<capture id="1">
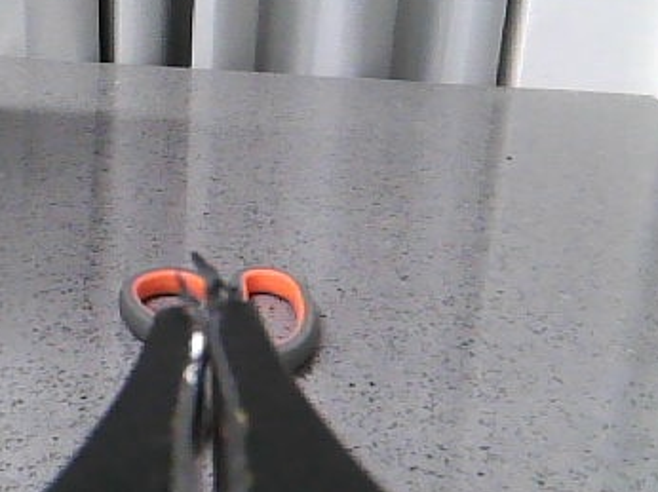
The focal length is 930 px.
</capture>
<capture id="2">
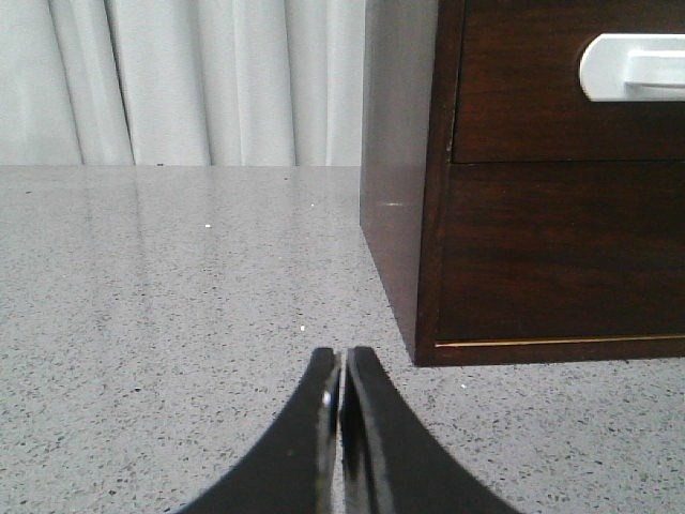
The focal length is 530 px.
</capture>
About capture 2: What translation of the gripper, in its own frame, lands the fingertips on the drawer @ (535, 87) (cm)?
right by 9.2cm; up by 5.0cm; forward by 15.8cm
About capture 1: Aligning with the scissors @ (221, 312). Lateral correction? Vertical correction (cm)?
right by 0.1cm; up by 1.0cm
